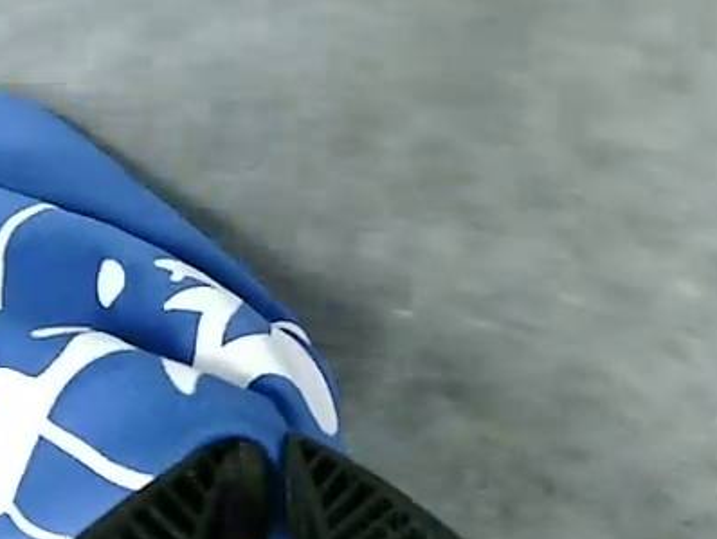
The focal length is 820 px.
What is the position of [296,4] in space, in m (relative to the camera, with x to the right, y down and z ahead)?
(-0.020, -0.086, 0.271)

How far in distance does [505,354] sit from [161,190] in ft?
0.403

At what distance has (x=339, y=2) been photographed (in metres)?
0.272

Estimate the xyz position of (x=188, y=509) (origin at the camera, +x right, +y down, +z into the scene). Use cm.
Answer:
(-2.3, 3.2, 10.7)

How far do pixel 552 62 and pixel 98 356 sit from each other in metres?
0.180

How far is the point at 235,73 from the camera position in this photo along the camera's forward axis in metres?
0.268

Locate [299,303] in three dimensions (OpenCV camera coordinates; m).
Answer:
(-0.019, 0.011, 0.262)

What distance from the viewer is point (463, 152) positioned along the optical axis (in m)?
0.270

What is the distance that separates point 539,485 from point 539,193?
93 mm

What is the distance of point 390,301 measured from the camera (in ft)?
0.865

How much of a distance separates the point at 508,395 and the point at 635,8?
13.1cm

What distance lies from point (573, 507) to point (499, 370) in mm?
49

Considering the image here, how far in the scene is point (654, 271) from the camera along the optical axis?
27.0cm

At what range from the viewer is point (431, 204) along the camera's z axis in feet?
0.877

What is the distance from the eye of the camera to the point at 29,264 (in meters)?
0.188

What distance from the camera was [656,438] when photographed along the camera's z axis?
0.867ft

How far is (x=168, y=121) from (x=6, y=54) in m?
0.058

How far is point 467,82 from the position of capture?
0.272 metres
